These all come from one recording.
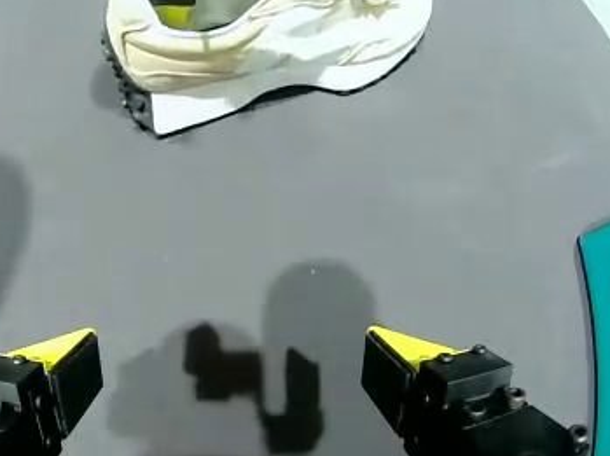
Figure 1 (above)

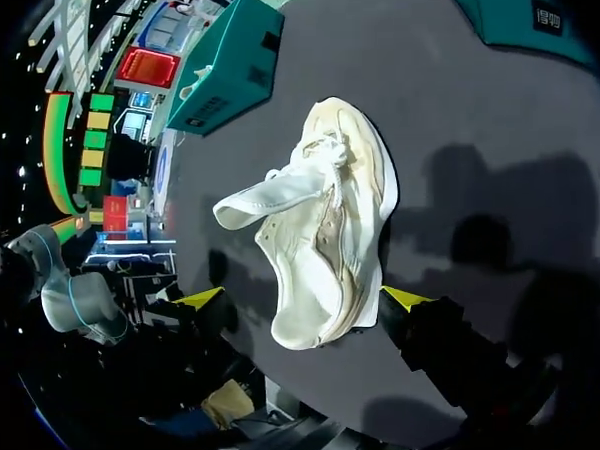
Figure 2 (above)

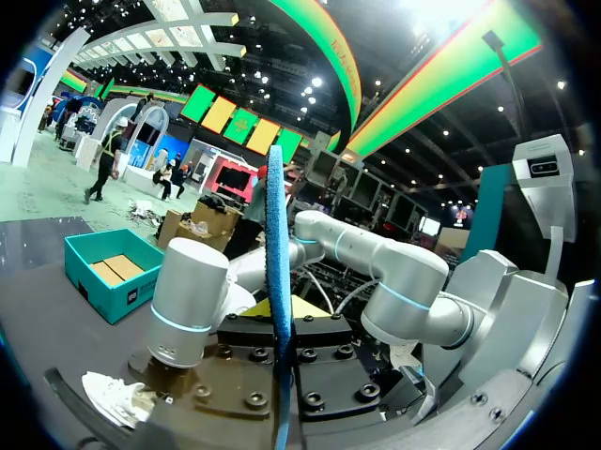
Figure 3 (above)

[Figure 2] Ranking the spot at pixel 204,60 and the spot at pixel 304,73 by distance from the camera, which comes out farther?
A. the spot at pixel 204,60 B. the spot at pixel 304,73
A
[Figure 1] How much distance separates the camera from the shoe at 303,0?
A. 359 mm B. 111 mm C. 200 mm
C
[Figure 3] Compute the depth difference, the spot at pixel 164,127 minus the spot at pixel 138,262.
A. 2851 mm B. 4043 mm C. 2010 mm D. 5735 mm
B
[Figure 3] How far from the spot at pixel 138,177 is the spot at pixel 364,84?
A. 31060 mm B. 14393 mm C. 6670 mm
C
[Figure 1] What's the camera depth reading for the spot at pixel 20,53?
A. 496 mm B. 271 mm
B
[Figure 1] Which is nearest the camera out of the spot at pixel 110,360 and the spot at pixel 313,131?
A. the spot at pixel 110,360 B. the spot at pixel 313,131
A
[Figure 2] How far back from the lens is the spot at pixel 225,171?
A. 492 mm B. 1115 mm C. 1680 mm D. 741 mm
A
